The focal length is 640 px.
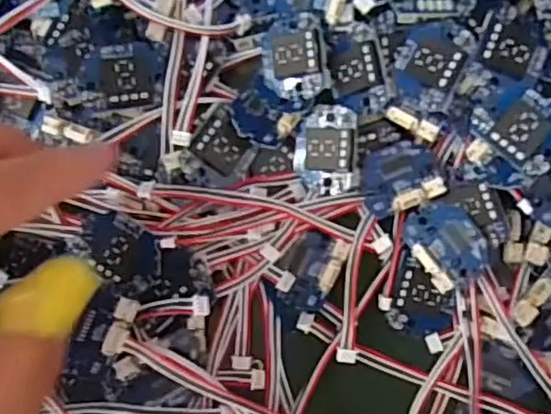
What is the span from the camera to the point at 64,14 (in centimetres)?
23.0

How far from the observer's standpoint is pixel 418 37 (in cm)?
20.5

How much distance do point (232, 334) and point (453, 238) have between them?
82mm

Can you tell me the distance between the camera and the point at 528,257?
209 mm

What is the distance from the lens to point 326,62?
214 millimetres

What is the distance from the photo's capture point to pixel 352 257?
218 mm

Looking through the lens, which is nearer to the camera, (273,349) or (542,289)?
(542,289)

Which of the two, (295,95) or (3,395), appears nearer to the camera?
(3,395)

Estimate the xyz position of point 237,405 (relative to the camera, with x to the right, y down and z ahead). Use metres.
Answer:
(-0.012, 0.065, 0.217)

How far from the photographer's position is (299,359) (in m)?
0.22

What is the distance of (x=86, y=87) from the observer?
0.22 m

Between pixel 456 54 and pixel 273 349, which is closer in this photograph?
pixel 456 54

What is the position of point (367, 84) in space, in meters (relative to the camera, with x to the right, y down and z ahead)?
(0.030, -0.040, 0.208)

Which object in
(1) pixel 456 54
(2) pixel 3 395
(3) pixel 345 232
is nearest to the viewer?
(2) pixel 3 395

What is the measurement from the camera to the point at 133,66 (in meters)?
0.22

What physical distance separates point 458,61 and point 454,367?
103mm

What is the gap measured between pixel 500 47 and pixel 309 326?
111 mm

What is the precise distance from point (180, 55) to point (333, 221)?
7.7 centimetres

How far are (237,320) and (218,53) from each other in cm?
9.2

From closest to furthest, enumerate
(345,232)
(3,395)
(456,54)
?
(3,395) < (456,54) < (345,232)

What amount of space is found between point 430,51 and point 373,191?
5.0cm

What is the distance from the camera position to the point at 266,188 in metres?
0.22

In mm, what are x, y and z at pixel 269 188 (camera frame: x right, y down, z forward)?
(-2, -7, 224)
